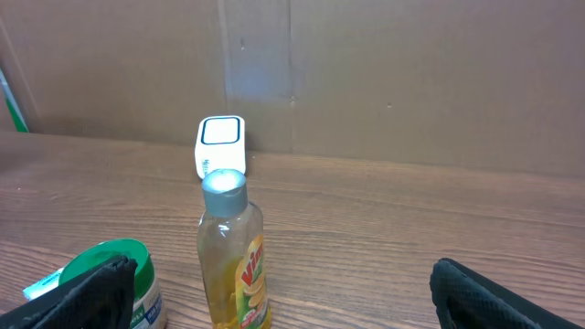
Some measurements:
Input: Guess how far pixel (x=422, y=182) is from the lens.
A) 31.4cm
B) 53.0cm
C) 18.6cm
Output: B
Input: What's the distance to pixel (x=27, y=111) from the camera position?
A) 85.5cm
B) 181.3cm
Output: A
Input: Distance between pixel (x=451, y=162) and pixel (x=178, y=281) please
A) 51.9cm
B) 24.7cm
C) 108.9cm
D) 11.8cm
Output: A
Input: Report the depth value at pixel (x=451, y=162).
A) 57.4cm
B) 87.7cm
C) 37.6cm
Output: A
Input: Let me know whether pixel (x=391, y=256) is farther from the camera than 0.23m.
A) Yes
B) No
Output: A
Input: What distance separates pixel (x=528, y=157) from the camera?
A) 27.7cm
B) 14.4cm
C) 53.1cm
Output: C
